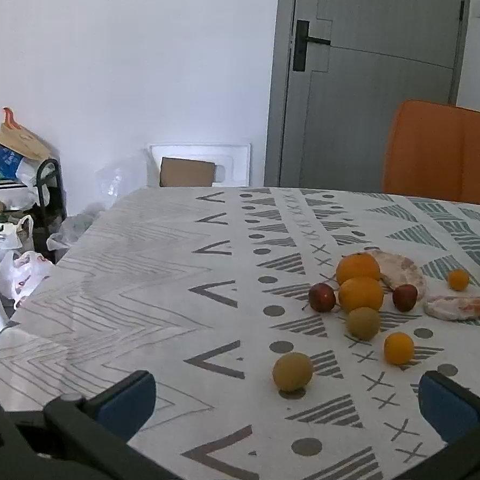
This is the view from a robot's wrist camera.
From which side of the photo should a sideways-moving cover start so that the brownish fruit near (x=405, y=295) stays visible longer than the yellow-green round fruit near (x=291, y=372), right or left?
a: left
b: right
=> a
To widen the gap between the yellow-green round fruit near (x=291, y=372) and the small orange fruit near (x=399, y=346) by moving only the small orange fruit near (x=399, y=346), should it be shoved right or left in the image?
a: right
b: left
=> a
Trimming the image upward from its lower edge, which of the yellow-green round fruit near (x=291, y=372) or the brownish fruit near (x=405, y=295) is the last to be trimmed off?
a: the brownish fruit
b: the yellow-green round fruit
=> a
Sweeping upward from the bottom border of the picture, would the yellow-green round fruit near (x=291, y=372) be reached after the brownish fruit near (x=405, y=295)?
a: no
b: yes
=> a
